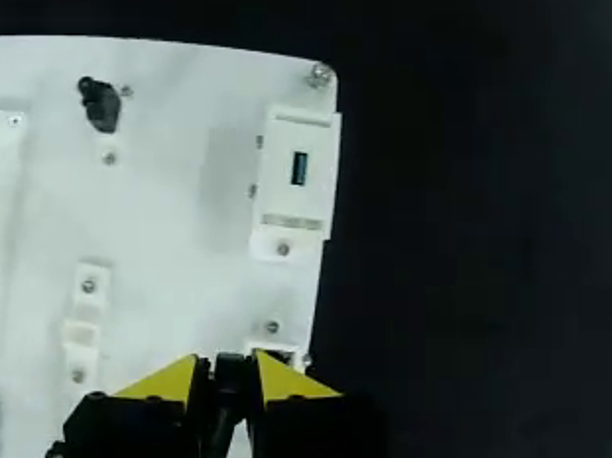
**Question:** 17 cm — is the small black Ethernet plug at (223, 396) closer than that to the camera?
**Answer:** Yes.

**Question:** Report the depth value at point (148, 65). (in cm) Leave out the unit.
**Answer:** 16.6

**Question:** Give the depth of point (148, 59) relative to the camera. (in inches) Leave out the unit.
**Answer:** 6.5

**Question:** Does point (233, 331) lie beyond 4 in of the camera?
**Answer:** Yes.

